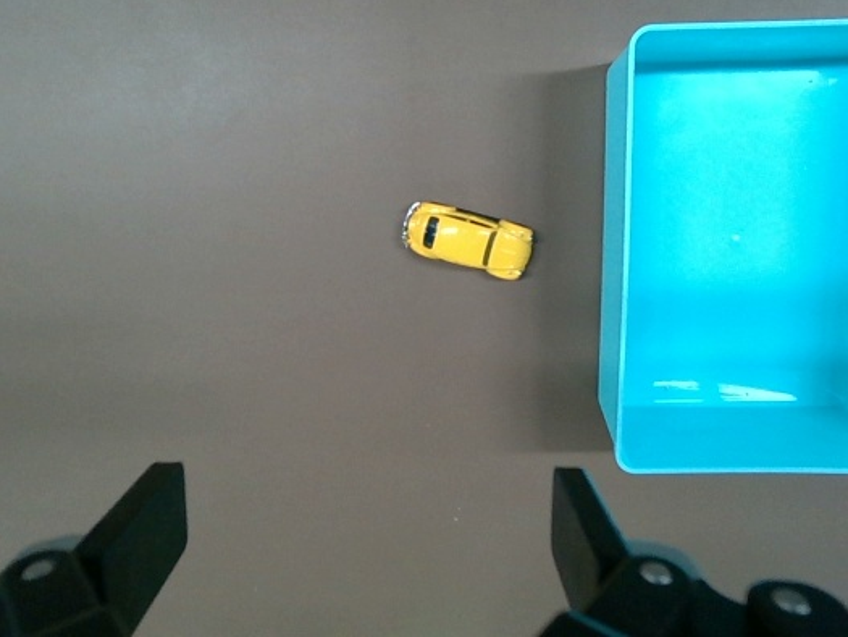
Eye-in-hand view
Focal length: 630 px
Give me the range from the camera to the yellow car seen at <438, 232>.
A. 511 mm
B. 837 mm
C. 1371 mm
A
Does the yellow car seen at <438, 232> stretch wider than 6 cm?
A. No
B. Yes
A
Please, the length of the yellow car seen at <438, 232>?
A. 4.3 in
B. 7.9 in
A
